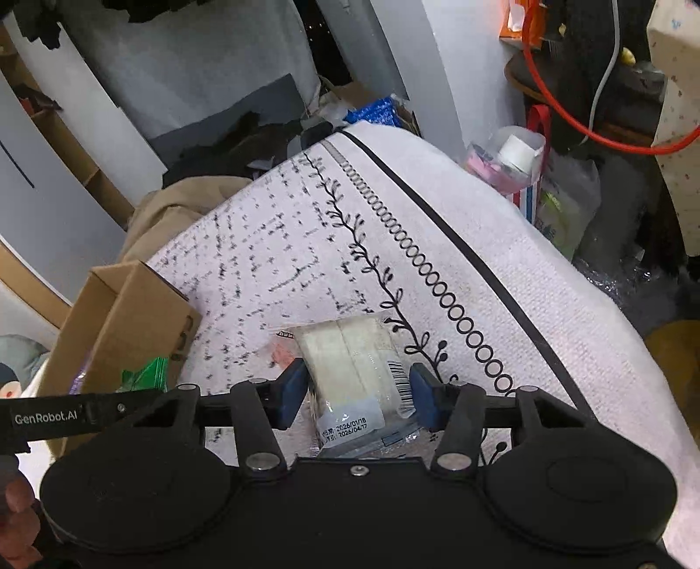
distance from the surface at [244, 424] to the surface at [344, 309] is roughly 17.3 cm
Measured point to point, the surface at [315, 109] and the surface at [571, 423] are 191.7 cm apart.
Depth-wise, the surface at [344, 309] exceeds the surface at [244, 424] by 17.2 cm.
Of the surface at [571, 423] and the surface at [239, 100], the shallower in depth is the surface at [571, 423].
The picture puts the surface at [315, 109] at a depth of 164.7 cm.
